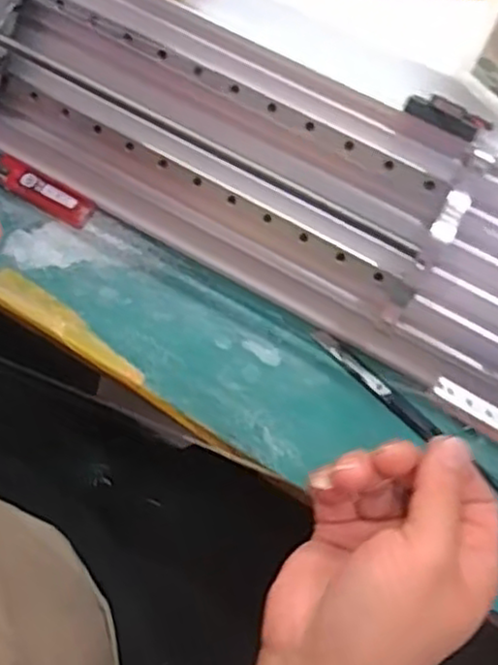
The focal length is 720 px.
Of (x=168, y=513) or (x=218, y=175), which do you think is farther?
(x=168, y=513)

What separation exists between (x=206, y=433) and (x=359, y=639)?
0.187 m

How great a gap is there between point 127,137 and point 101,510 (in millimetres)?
311

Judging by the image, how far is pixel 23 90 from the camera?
46.7 cm

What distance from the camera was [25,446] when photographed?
0.595m

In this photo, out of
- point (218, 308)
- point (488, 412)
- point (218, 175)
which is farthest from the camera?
point (218, 308)

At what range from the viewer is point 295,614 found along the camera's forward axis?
0.328 m

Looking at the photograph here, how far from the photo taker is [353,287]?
445 mm

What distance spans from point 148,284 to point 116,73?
13.9cm

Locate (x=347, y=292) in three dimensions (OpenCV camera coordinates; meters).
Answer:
(0.060, -0.025, 0.451)

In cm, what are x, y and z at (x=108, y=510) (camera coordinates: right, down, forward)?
(-11.7, 14.6, 59.7)

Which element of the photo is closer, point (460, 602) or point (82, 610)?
point (460, 602)

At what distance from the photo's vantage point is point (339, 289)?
0.452m

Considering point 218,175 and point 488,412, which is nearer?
point 488,412

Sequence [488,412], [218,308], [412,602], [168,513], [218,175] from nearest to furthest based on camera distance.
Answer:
[412,602] → [488,412] → [218,175] → [218,308] → [168,513]

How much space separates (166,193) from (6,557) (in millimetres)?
253

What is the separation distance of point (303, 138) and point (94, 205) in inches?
6.49

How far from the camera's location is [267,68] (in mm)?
421

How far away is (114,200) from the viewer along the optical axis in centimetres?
50.5

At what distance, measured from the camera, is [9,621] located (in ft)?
1.304

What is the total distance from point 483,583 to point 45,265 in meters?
0.334

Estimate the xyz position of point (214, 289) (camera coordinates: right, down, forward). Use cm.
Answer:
(-2.4, -3.0, 49.7)

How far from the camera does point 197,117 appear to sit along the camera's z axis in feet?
1.427
